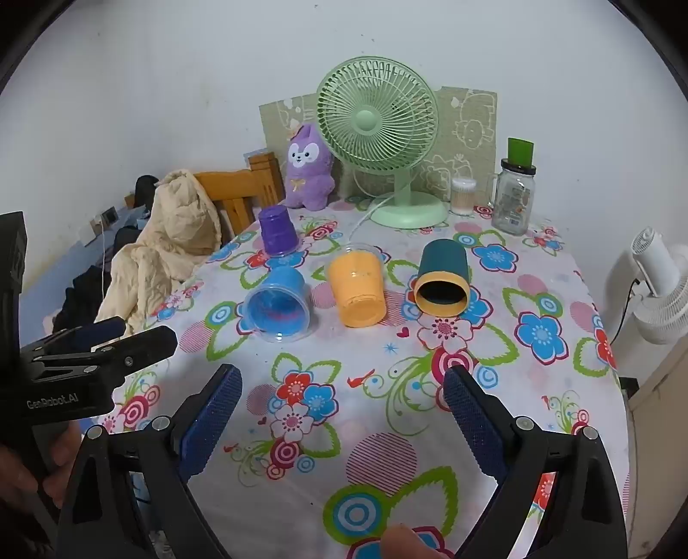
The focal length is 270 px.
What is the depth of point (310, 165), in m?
0.56
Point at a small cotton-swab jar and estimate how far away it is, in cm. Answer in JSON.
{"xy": [462, 195], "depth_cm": 48.8}
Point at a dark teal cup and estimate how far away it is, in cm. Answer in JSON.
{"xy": [443, 279], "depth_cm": 27.3}
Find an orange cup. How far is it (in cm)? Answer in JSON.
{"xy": [358, 286], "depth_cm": 28.6}
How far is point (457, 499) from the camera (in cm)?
14.9
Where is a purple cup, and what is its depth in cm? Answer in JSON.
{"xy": [278, 231], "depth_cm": 43.7}
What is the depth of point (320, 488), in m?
0.17
